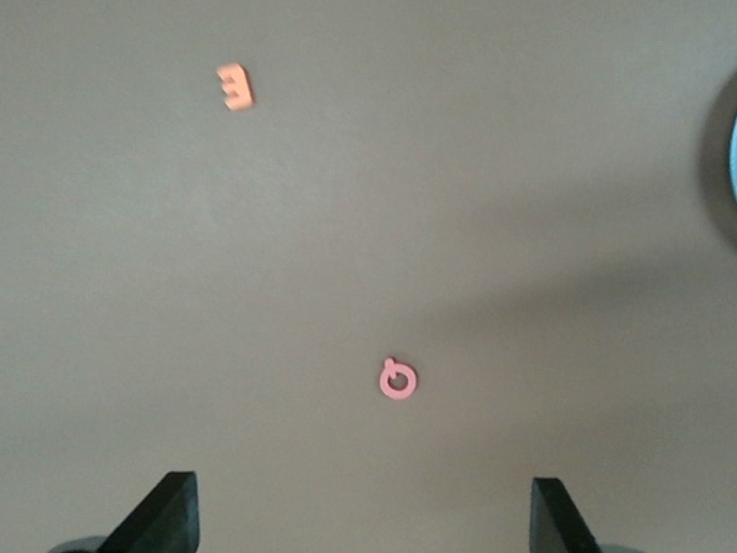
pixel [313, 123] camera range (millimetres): 503
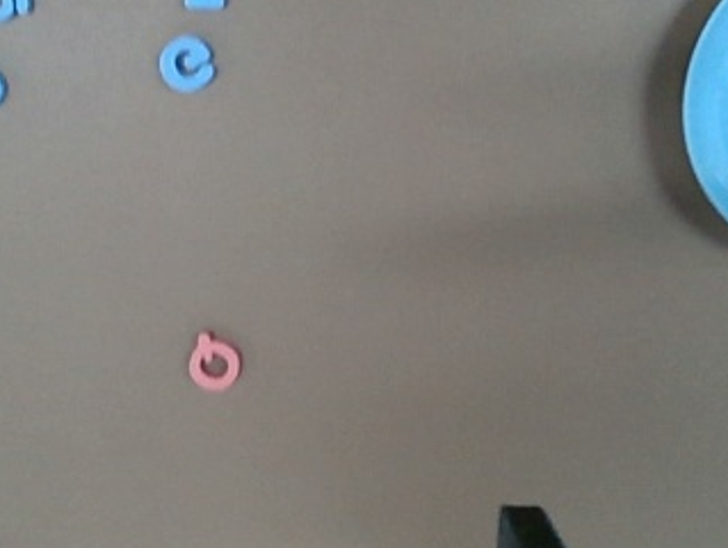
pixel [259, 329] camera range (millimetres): 573
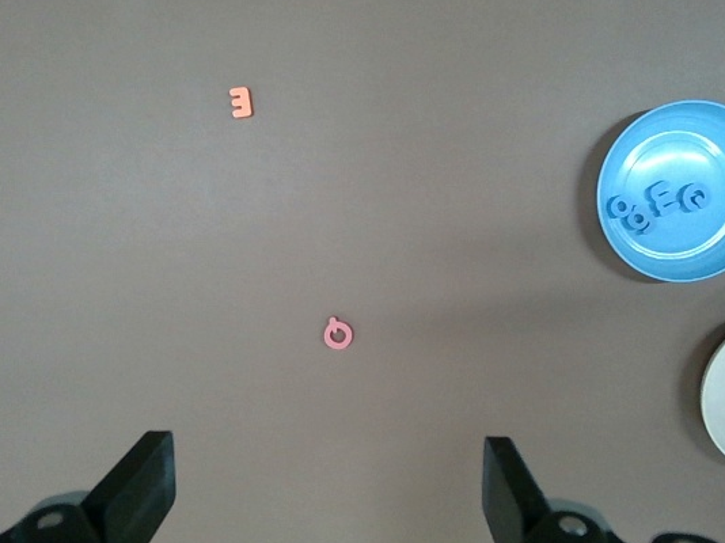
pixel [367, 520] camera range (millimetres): 648
